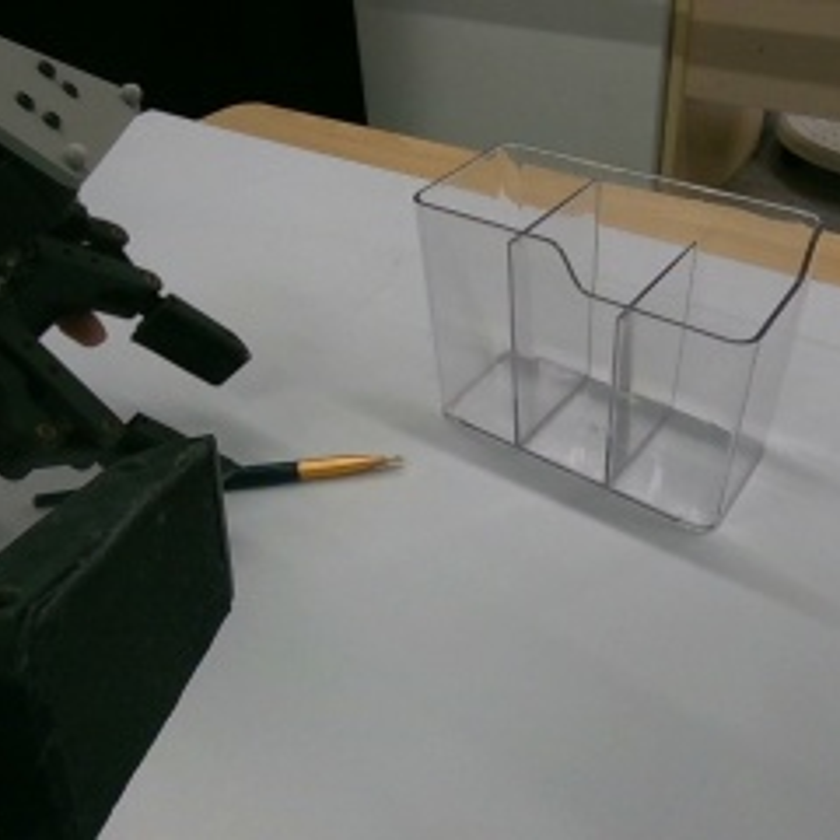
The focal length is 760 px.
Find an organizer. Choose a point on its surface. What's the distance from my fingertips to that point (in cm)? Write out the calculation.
Where the fingertips would meet: pixel (555, 463), depth ≈ 11.2 cm
Organizer: pixel (617, 278), depth ≈ 30.0 cm
Forward = object depth - fingertip depth = 30.0 - 11.2 = 18.8 cm
Right of the fingertips ≈ 3.9 cm
Down from the fingertips ≈ -6.2 cm
Total distance = sqrt(forward^2 + right^2 + down^2) = sqrt(18.8^2 + 3.9^2 + (-6.2)^2) = 20.2 cm
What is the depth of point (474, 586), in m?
0.26
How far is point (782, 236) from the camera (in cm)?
25.0
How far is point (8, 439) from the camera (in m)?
0.22
